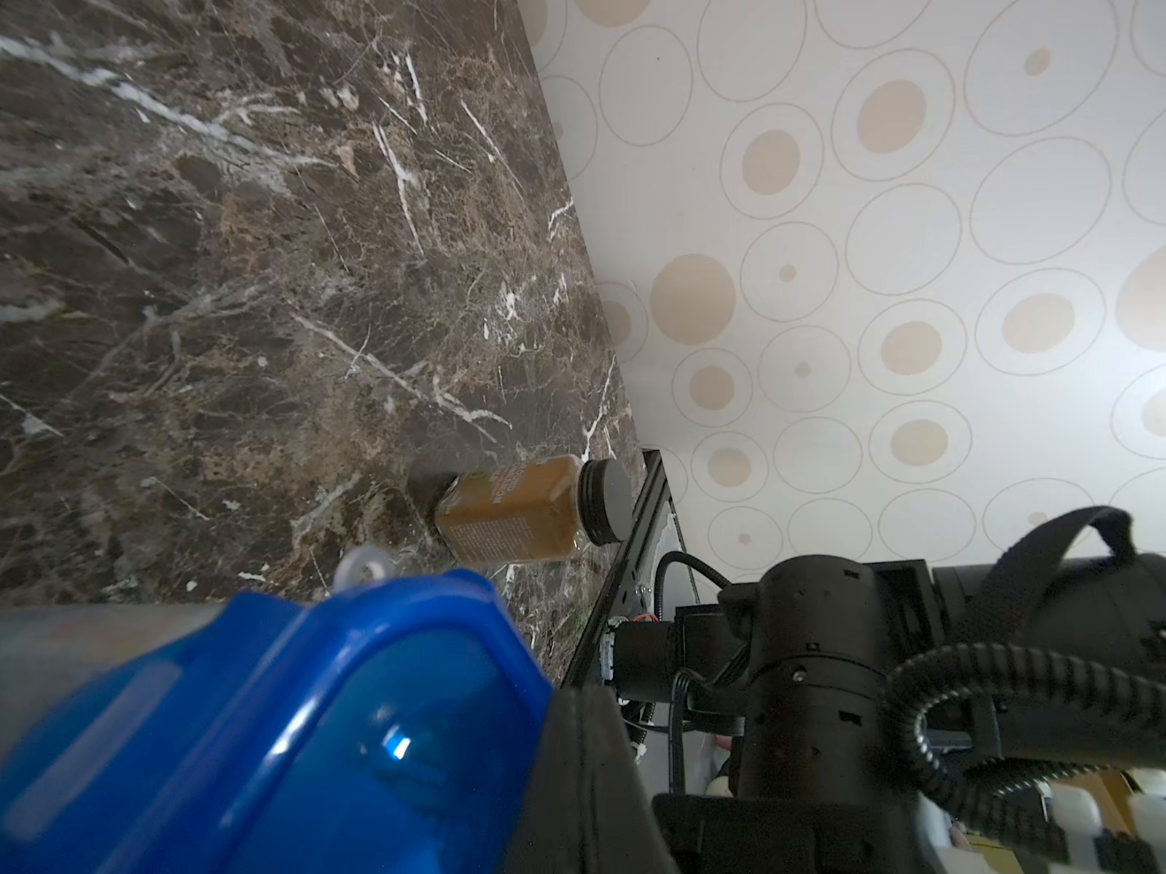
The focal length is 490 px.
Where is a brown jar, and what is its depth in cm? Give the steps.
Pixel: (533, 511)
Edge pixels: (437, 527), (630, 496)
Size in pixels = √((630 - 437)² + (527 - 496)²) = 195 px
Real size ≈ 11.1 cm
Depth = focal length × real size / size in pixels = 490 × 11.1 / 195 = 27.9 cm
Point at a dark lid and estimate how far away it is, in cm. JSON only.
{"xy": [605, 483], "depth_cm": 24.7}
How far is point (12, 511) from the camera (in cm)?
13.6
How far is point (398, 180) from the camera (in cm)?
29.7
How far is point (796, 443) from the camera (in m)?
0.644
